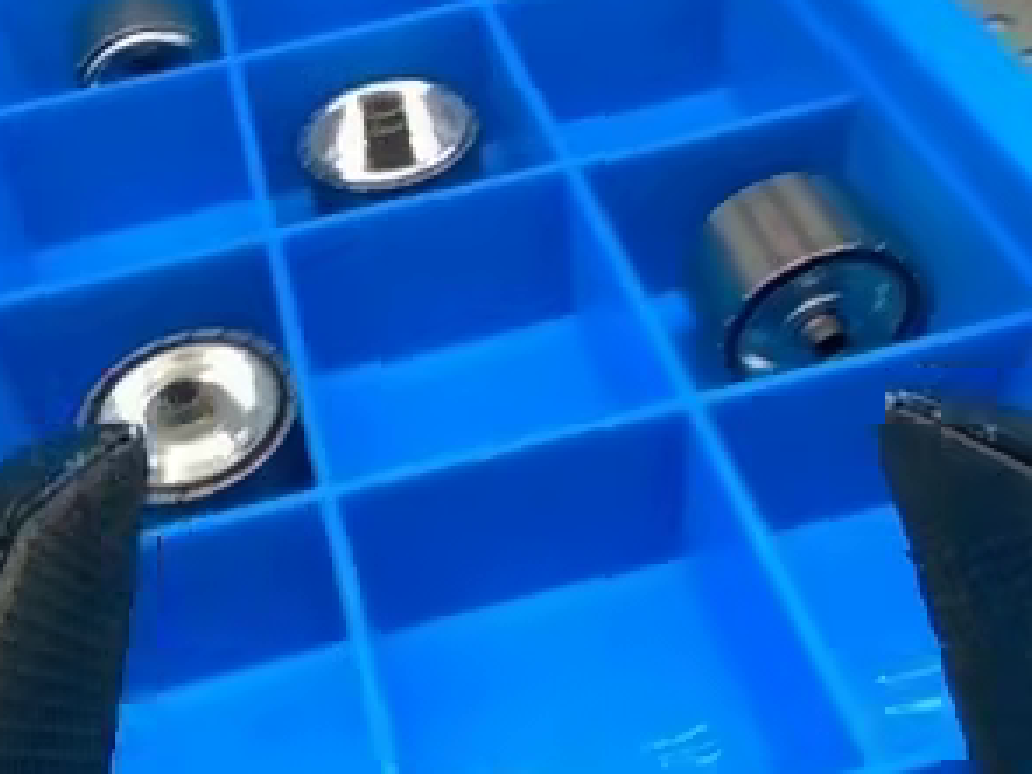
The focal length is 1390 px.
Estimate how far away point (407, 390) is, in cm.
25.1
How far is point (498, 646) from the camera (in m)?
0.209
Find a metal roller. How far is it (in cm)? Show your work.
Location: (795, 281)
Endpoints: (697, 304), (886, 241)
Apparent size = sqrt((886 - 697)^2 + (304 - 241)^2) = 199 px
Physical size: about 3.2 cm
Distance = focal length * physical size / apparent size = 1390 * 3.2 / 199 = 22.4 cm
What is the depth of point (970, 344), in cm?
20.2
